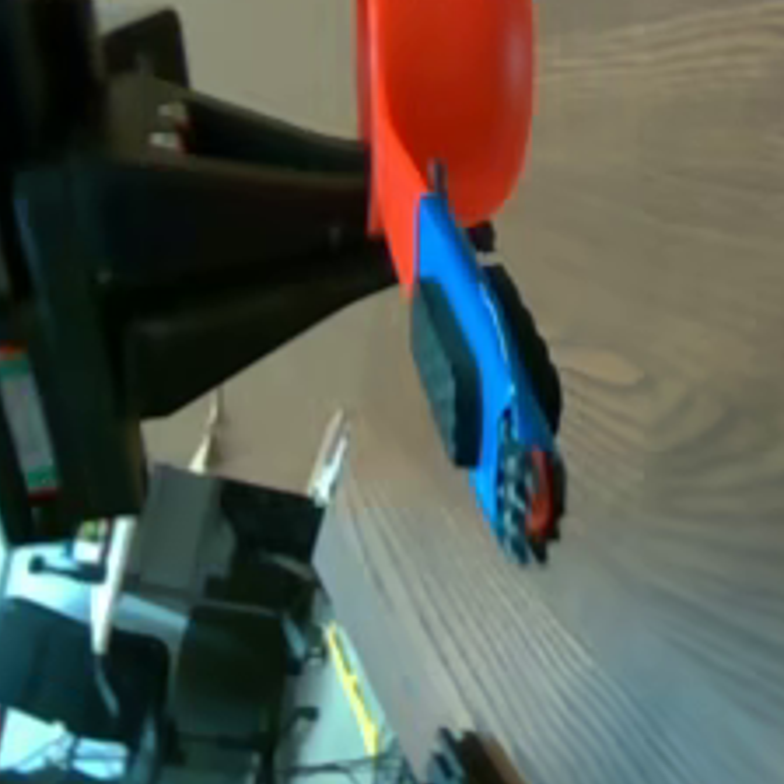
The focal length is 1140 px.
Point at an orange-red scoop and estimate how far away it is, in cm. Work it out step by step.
Pixel: (446, 22)
Endpoints: (358, 85), (530, 85)
Size in pixels = 530 - 358 = 172 px
Physical size ≈ 2.9 cm
Distance = focal length · physical size / size in pixels = 1140 · 2.9 / 172 = 19.2 cm
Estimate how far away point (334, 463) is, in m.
0.93
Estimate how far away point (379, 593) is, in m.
0.75
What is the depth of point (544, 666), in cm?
51.7
